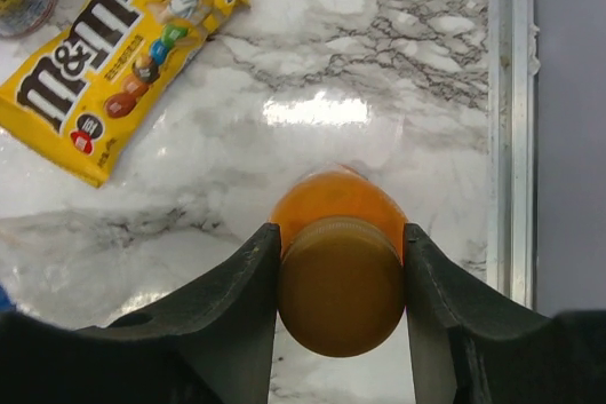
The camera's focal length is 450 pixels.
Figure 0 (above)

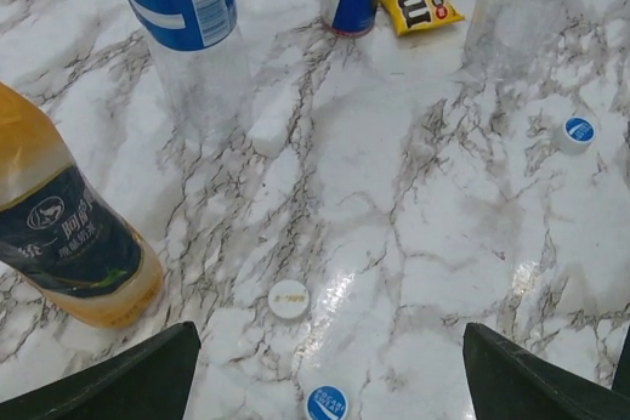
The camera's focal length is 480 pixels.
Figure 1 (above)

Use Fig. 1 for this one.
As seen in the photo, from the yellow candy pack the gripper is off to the left.
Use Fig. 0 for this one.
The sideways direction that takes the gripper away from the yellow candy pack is right.
